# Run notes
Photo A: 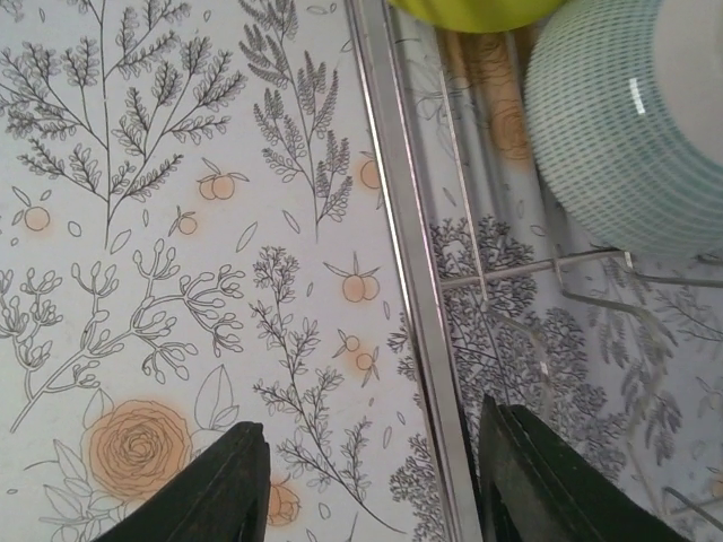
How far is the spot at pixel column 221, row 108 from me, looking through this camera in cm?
19.2
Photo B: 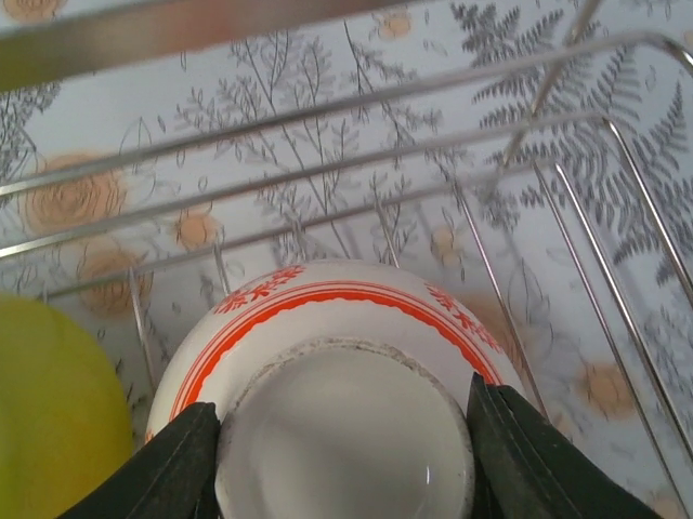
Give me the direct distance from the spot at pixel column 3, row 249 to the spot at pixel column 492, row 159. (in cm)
20.5
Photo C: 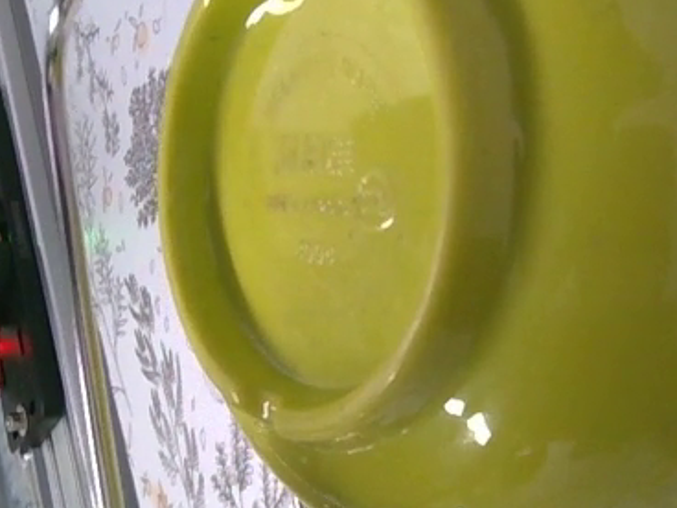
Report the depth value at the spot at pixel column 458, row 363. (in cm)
7.4
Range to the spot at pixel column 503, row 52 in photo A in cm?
21.0
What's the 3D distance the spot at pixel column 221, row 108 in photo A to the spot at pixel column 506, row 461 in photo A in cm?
16.8
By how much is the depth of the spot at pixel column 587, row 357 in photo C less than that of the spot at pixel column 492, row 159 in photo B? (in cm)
13.6
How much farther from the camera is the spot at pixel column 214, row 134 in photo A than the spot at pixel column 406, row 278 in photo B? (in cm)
6.7
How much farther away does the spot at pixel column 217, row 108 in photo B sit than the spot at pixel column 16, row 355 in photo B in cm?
8.6
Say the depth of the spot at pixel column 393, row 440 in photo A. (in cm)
20.0
